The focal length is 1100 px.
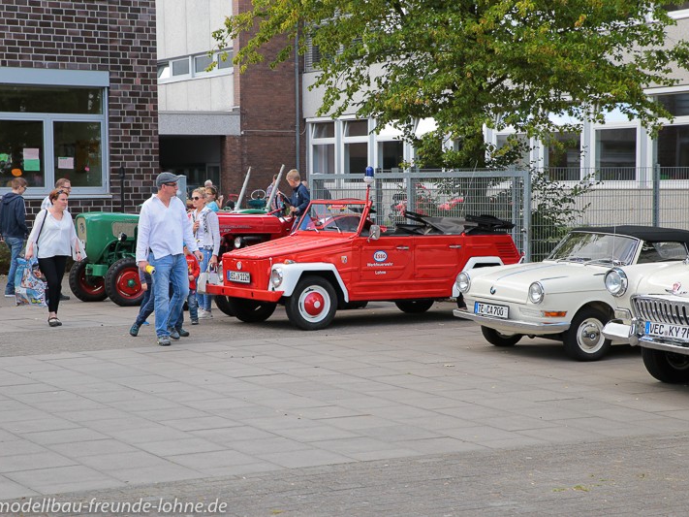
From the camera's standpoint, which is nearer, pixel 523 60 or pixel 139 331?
pixel 139 331

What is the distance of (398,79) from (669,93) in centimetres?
982

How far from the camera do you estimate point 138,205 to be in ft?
76.6

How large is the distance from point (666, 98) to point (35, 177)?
1406cm

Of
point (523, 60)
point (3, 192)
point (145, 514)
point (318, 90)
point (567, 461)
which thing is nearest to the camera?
point (145, 514)

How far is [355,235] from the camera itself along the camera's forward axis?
1366 centimetres

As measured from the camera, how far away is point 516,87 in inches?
694

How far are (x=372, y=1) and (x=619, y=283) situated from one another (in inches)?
342

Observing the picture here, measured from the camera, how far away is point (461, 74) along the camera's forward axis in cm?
1686

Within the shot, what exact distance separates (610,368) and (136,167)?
584 inches

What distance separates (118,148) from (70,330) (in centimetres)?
1046

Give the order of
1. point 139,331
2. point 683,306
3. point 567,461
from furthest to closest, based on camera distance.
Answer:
1. point 139,331
2. point 683,306
3. point 567,461

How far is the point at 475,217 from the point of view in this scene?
48.5 ft

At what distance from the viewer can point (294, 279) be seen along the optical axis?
42.7ft

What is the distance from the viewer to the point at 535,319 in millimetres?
10837

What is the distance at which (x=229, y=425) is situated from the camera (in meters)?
7.77

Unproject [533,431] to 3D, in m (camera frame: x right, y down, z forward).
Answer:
(1.32, 1.21, 7.69)

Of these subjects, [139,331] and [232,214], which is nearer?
[139,331]

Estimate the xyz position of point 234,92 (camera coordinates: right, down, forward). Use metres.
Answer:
(-3.70, -5.56, 36.75)

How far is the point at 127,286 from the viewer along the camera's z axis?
16177 millimetres

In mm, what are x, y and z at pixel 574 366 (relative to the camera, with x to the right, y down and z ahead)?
(2257, 1057, 10801)

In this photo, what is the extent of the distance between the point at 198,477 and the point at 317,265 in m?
7.04

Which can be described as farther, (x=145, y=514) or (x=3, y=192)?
(x=3, y=192)
